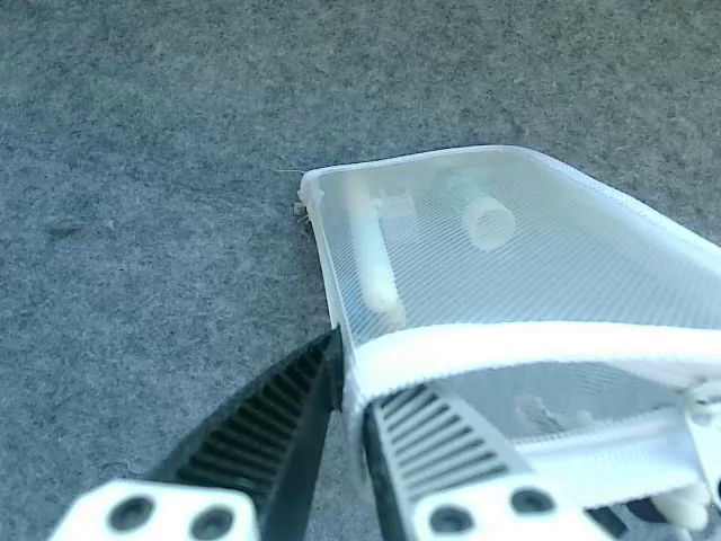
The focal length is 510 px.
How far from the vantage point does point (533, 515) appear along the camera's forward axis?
0.230ft

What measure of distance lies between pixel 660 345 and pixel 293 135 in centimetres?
23.8

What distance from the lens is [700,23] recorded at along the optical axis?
31.8 cm

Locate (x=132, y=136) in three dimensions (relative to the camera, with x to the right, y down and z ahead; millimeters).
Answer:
(-129, -79, 291)

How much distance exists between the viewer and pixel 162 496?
7.4 cm

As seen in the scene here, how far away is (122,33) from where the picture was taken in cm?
30.1

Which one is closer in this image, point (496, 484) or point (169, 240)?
point (496, 484)

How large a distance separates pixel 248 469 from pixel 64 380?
0.756ft

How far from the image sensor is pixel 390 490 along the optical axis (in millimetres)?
82

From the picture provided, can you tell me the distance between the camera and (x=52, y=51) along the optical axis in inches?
11.70

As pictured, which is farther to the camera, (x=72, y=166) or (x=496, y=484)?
(x=72, y=166)

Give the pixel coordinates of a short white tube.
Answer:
(488, 222)

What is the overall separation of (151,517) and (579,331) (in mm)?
80

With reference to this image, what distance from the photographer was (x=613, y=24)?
315 mm

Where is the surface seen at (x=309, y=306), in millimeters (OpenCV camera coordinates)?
(-27, 17, 280)

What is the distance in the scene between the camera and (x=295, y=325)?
278 mm

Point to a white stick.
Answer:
[373, 255]

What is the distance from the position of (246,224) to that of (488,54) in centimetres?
17.8
